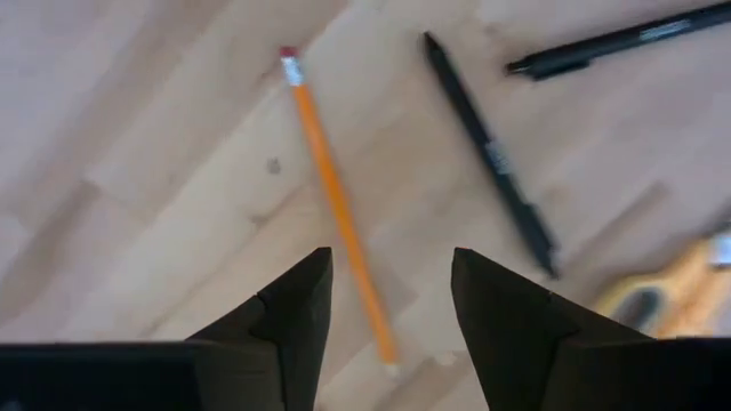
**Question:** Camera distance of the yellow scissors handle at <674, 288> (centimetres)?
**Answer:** Around 20 centimetres.

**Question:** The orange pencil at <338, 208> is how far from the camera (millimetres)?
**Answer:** The camera is 198 millimetres from the orange pencil at <338, 208>.

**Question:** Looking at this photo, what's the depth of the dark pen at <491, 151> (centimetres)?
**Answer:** Close to 19 centimetres.

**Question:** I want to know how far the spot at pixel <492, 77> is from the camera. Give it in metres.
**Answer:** Maybe 0.19 metres.

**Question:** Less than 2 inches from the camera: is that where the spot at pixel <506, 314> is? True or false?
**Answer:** false

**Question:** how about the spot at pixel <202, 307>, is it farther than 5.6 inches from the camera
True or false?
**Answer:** true

